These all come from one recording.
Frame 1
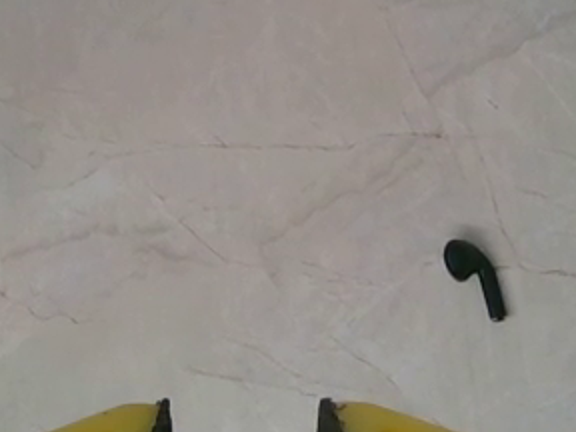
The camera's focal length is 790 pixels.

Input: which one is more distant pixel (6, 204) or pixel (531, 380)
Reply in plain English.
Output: That would be pixel (6, 204).
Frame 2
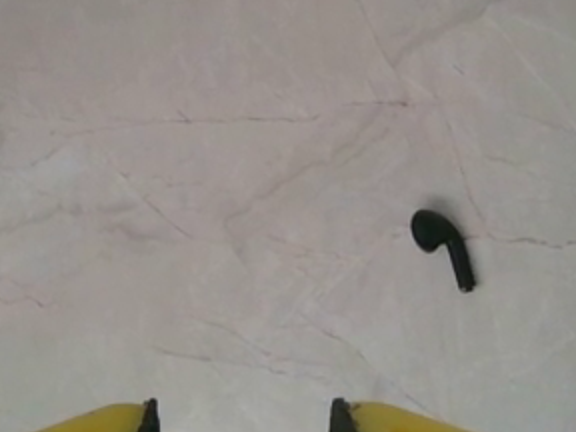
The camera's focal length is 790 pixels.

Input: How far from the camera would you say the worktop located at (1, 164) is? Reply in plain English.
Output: 38.3 centimeters, roughly.
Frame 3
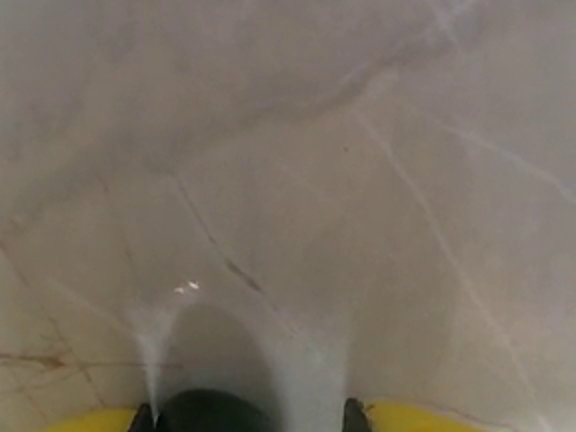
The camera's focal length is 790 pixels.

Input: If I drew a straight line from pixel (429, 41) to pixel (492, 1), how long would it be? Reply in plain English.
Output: The distance is about 0.7 centimeters.
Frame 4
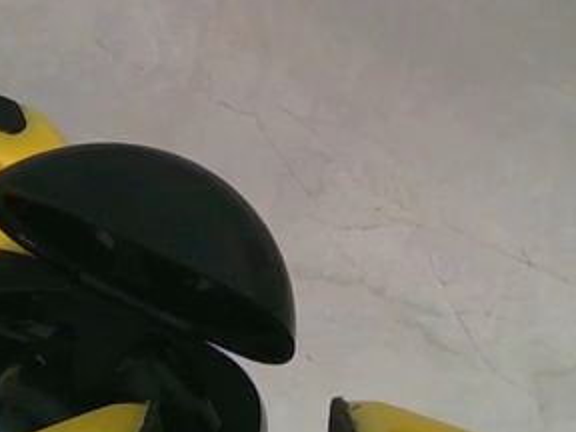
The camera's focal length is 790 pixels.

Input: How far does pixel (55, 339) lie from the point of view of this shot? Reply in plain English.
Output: About 10.5 centimeters from the camera.
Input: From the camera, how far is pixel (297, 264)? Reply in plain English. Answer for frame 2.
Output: That's 31.3 centimeters.
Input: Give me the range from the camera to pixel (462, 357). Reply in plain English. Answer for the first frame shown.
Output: Roughly 29.7 centimeters.
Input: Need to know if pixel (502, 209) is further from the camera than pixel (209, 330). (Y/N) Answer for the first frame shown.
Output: N
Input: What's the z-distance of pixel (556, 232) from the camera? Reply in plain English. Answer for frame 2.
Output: The camera is 27.3 centimeters from pixel (556, 232).
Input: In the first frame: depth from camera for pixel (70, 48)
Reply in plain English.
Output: About 39.5 centimeters.
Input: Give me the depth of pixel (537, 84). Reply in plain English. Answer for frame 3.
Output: Its depth is about 7.8 centimeters.
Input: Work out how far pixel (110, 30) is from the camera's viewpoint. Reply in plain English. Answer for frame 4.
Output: Somewhere near 50.3 centimeters.
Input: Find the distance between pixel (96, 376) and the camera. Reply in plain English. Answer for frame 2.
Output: Somewhere near 35.2 centimeters.
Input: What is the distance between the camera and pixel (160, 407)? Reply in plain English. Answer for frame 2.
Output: Somewhere near 33.7 centimeters.
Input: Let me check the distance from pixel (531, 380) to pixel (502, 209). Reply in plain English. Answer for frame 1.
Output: They're about 6.1 centimeters apart.
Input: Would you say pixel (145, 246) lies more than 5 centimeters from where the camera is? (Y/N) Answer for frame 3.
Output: Y
